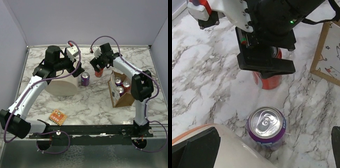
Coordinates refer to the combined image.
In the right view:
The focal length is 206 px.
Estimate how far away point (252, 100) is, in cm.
46.4
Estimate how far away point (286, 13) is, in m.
0.25
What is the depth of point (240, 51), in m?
0.28
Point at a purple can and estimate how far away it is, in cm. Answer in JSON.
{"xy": [266, 129], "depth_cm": 32.7}
